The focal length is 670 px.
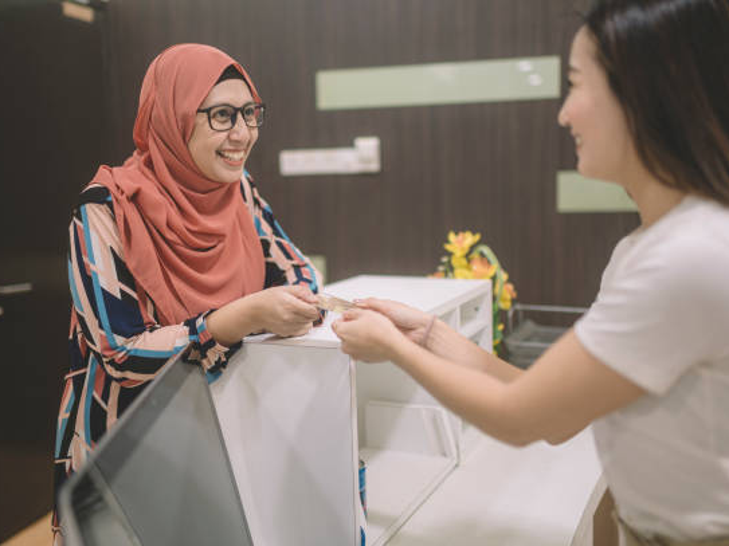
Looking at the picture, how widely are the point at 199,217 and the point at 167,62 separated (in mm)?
309

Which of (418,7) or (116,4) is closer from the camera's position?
(418,7)

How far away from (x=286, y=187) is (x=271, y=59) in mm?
550

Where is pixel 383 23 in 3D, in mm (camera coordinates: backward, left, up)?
(-2686, -75, 997)

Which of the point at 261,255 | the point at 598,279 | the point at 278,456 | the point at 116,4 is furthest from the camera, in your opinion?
the point at 116,4

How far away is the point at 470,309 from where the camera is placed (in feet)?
6.10

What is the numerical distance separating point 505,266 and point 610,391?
6.33 ft

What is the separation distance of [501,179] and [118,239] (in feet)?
5.77

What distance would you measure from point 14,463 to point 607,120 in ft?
8.50

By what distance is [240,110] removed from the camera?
1277mm

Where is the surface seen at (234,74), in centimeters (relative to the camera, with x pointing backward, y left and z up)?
(-131, 25, 39)

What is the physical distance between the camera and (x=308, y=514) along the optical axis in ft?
3.87

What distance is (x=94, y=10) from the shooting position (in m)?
3.00

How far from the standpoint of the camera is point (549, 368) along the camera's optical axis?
0.74 metres

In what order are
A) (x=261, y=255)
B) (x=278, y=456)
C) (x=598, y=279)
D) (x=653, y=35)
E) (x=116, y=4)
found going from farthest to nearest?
(x=116, y=4)
(x=598, y=279)
(x=261, y=255)
(x=278, y=456)
(x=653, y=35)

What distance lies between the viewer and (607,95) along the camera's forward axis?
2.53 feet

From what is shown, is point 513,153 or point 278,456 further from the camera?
point 513,153

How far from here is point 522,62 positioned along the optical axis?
2.49m

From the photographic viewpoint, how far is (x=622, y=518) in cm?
86

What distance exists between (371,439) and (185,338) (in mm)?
693

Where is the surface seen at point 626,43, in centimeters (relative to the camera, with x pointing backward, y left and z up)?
(-75, -29, 25)

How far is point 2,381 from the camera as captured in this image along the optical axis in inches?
97.9

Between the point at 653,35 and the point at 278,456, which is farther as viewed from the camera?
the point at 278,456
